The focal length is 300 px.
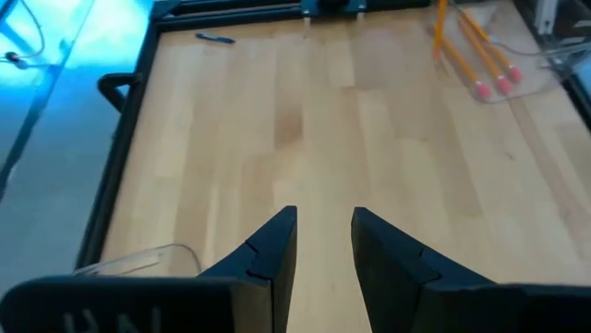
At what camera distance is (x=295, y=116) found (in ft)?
1.629

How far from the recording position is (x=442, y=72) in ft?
1.682

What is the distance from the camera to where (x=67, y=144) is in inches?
65.05

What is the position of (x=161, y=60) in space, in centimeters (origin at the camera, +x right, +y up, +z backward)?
(-27.2, 21.5, -58.9)

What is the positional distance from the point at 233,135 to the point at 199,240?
6.88 inches

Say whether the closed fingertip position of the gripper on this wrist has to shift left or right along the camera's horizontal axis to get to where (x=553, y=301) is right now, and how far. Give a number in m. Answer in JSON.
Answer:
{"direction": "right", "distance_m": 0.020}

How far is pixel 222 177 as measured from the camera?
45.4cm

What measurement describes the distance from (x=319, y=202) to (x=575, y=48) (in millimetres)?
504

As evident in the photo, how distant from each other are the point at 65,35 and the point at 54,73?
1.274 feet

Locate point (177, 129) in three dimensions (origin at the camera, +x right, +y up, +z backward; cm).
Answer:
(-20.4, 6.8, -50.5)

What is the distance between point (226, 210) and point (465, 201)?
33.2cm

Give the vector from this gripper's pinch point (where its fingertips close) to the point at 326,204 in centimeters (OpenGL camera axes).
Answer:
(2.9, -3.1, -31.0)

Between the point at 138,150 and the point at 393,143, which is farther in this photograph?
the point at 138,150

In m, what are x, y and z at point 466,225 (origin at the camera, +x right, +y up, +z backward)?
(0.220, -0.073, -0.389)

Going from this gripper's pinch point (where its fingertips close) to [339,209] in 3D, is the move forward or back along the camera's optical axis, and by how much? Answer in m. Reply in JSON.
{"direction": "forward", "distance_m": 0.305}

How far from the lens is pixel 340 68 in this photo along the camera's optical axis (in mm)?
537

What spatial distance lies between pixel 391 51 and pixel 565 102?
11.16 inches

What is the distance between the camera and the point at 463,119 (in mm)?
465

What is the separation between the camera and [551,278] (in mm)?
351

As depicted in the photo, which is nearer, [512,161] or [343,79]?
[512,161]

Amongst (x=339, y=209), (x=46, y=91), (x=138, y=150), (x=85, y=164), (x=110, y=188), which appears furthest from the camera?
(x=46, y=91)

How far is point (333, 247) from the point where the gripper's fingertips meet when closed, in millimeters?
295

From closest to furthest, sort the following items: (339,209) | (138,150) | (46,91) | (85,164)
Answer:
1. (339,209)
2. (138,150)
3. (85,164)
4. (46,91)

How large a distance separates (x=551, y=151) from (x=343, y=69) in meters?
0.342

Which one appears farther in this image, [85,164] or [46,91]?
[46,91]

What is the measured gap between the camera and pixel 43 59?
2.031 metres

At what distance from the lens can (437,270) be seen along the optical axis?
0.061 meters
